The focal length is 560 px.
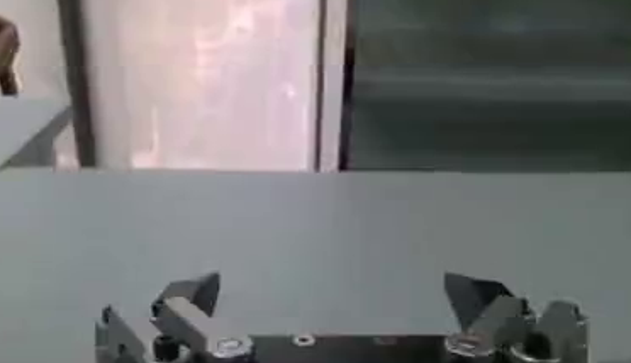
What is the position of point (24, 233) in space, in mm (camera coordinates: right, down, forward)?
(-204, 36, 387)

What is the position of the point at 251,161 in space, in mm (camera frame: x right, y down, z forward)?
(-196, -62, 1704)

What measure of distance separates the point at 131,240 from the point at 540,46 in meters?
1.144

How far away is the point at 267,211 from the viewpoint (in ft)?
1.405

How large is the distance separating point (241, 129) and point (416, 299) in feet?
4.517

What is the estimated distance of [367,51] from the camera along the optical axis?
1.182 m

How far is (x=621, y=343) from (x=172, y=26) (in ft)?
4.787

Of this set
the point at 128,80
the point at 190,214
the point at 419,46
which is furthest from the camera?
the point at 128,80

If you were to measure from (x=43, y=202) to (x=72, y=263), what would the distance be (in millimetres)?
95

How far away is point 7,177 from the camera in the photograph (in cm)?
46.3

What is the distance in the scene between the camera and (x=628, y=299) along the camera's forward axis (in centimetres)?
34.8

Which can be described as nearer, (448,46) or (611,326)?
(611,326)

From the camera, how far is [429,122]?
1430 millimetres

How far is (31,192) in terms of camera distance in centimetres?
44.0

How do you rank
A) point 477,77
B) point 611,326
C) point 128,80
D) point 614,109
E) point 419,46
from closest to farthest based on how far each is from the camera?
point 611,326 → point 477,77 → point 419,46 → point 614,109 → point 128,80

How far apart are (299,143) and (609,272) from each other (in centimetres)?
134.7

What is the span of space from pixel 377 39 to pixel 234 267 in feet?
3.301

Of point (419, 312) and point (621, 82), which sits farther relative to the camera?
point (621, 82)

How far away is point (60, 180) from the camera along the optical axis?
1.519ft

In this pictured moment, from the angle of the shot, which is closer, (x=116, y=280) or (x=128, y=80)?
(x=116, y=280)

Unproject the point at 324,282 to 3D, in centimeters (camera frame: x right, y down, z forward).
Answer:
(0.5, 6.2, 35.1)

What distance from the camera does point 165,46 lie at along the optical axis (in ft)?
5.157

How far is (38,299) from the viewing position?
1.064 ft
